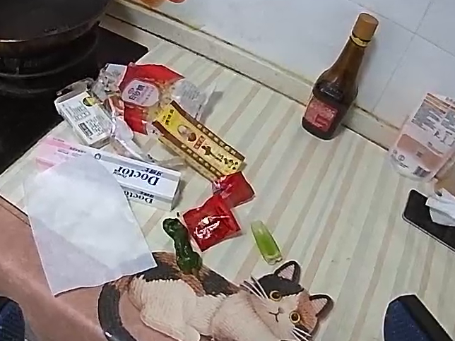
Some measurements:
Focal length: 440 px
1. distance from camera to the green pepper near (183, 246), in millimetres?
~568 millimetres
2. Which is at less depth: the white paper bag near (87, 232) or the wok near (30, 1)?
the white paper bag
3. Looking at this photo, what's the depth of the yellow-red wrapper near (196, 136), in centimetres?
~65.0 centimetres
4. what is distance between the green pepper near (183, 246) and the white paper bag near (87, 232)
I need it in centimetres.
~13.1 centimetres
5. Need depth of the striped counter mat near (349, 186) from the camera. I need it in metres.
~0.705 metres
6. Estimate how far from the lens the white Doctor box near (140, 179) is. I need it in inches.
~23.5 inches
